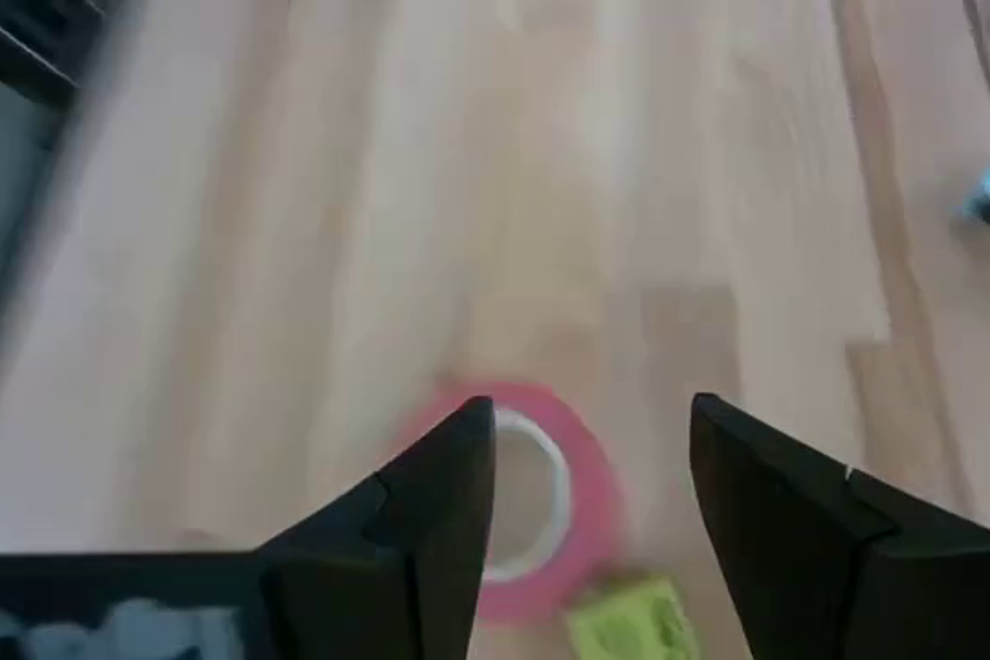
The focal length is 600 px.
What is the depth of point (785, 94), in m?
0.202
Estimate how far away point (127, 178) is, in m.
0.238
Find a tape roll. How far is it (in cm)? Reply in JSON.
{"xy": [516, 494], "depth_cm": 17.1}
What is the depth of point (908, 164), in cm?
18.6
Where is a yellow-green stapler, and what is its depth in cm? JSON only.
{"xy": [626, 620], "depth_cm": 15.2}
